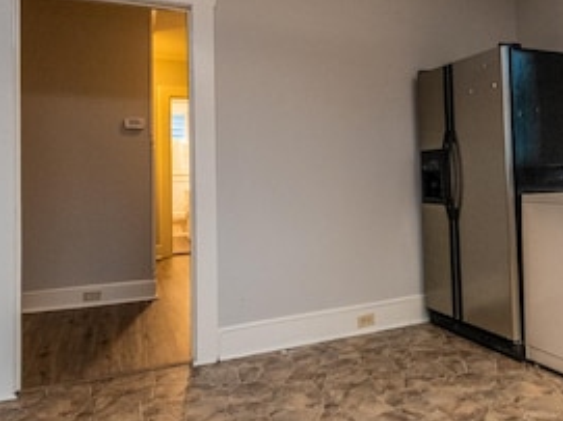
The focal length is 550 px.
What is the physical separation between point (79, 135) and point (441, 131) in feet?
10.1

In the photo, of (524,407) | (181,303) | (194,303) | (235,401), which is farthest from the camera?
(181,303)

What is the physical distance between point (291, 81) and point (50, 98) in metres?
2.43

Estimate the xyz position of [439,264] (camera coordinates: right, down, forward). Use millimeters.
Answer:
(1002, 340, 3342)

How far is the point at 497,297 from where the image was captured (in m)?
2.82

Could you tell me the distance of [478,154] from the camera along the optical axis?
288 cm

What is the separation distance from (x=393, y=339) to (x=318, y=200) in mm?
946

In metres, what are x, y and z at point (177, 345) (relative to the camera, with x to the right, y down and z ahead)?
(-0.57, 0.79, 3.57)

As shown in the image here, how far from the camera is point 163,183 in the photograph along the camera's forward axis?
23.5ft

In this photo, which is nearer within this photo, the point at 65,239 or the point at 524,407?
the point at 524,407

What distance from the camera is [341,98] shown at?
3.36 meters

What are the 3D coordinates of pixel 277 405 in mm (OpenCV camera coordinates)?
(12, 845, 2520)

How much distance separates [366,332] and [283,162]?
1.17 meters

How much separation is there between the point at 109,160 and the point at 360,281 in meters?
2.58

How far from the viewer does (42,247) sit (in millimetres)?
4826

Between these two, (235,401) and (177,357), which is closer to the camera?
(235,401)

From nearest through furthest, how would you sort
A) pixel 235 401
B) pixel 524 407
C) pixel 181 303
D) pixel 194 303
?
pixel 524 407 → pixel 235 401 → pixel 194 303 → pixel 181 303

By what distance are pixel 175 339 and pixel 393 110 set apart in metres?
1.97

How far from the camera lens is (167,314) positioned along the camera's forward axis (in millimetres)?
4384

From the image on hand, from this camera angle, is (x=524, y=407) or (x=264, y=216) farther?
(x=264, y=216)

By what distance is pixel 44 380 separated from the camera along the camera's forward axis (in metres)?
3.12

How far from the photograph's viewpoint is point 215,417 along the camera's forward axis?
247cm

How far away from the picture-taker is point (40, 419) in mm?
2627
